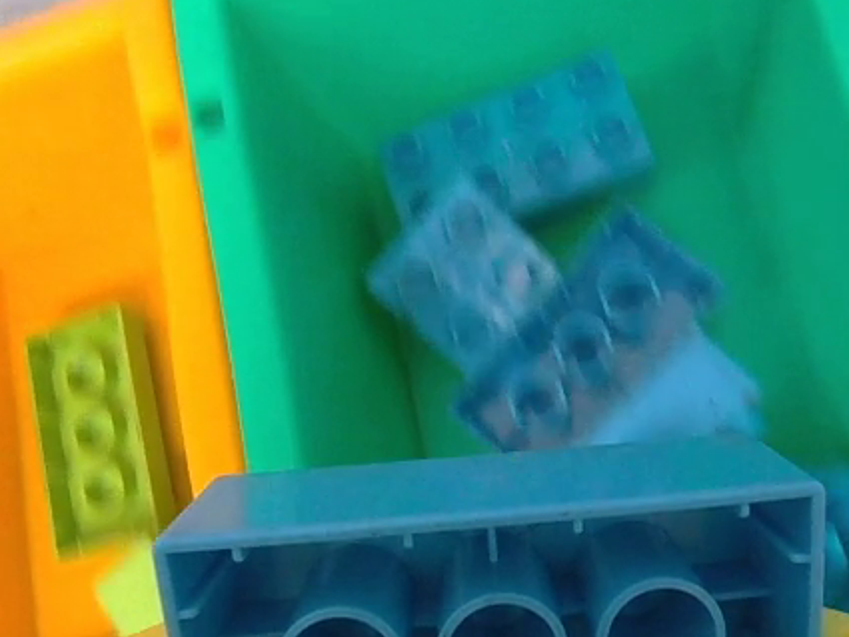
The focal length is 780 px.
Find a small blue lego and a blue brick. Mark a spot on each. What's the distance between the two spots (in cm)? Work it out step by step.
Small blue lego: pixel (462, 272), depth ≈ 17.3 cm
Blue brick: pixel (556, 140), depth ≈ 18.6 cm
Offset in the image plane ≈ 4.0 cm
Depth offset = 18.6 - 17.3 = 1.3 cm
Straight-line distance = sqrt(offset in the image plane^2 + depth offset^2) = sqrt(4.0^2 + 1.3^2) = 4.2 cm
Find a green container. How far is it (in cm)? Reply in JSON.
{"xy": [352, 22], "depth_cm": 16.2}
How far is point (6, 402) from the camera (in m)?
0.227
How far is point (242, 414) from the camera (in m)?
0.132
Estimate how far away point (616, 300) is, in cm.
17.7
